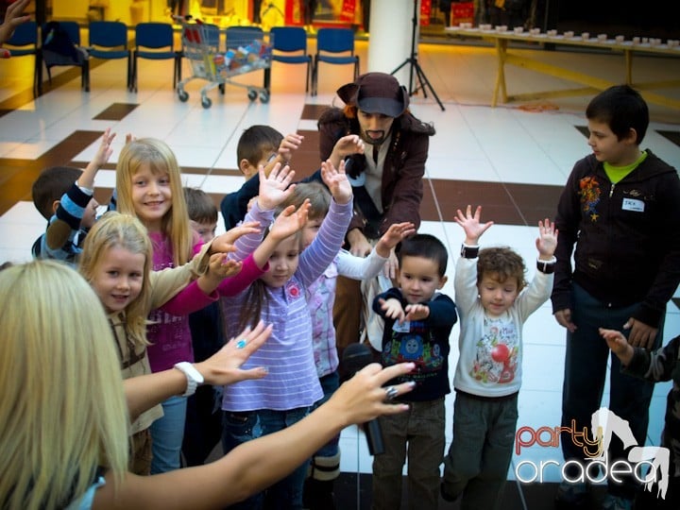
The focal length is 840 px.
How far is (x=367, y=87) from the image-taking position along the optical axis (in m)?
3.17

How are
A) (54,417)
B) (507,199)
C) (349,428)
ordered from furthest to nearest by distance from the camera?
(507,199)
(349,428)
(54,417)

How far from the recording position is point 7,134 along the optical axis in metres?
7.96

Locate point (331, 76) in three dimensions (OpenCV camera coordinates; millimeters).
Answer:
(-127, -2533, 11891)

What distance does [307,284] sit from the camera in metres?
2.75

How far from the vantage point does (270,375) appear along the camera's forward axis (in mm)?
2596

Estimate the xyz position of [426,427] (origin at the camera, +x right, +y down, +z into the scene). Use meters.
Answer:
(0.28, 0.57, 2.76)

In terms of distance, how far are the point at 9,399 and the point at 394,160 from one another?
6.91 ft

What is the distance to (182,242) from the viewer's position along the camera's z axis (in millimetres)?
2756

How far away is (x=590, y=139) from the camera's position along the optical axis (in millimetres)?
2922

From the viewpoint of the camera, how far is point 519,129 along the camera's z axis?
30.0 feet

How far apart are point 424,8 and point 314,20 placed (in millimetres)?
1989

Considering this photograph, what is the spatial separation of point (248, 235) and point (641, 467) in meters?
1.75

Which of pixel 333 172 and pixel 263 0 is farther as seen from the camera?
pixel 263 0

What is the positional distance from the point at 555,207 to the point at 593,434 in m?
3.55

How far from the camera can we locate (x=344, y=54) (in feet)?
42.7

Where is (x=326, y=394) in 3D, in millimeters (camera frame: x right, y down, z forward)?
(-49, 495, 2984)

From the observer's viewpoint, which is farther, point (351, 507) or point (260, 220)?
point (351, 507)

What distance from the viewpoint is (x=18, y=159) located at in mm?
7195

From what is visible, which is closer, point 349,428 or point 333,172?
point 333,172

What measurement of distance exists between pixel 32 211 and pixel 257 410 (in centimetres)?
395

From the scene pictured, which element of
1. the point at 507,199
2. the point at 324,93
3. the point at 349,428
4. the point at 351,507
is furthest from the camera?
the point at 324,93

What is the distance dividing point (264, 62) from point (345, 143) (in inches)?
292
